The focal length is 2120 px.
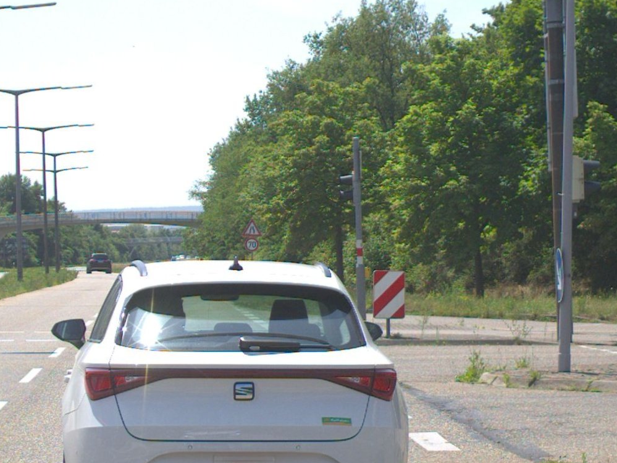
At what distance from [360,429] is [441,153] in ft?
164

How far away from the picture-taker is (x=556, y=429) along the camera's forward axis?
694 inches

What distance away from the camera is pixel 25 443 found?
16401 millimetres

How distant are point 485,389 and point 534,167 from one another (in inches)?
1453

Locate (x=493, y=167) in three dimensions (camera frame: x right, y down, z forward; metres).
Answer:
(5.16, -1.78, 59.20)

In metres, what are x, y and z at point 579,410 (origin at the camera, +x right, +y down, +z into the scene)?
(2.50, 1.64, 19.62)

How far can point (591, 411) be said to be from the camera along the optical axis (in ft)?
64.2

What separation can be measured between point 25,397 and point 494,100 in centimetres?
3920

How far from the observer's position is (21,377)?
2469cm

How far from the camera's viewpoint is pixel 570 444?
642 inches

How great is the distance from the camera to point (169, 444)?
9525 mm

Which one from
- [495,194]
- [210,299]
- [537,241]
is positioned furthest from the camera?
[537,241]

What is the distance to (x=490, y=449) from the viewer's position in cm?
1585

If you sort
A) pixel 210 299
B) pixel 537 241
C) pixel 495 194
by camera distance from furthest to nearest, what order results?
1. pixel 537 241
2. pixel 495 194
3. pixel 210 299

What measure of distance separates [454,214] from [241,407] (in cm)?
5028

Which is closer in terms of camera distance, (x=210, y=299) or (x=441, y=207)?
(x=210, y=299)

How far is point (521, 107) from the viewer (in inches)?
2397

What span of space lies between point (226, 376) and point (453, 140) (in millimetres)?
51903

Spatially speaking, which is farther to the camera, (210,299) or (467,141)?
(467,141)

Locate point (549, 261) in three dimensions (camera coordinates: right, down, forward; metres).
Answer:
(7.34, 0.92, 64.66)

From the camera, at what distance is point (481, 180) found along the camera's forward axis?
58.8 metres

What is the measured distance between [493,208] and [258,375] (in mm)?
50633
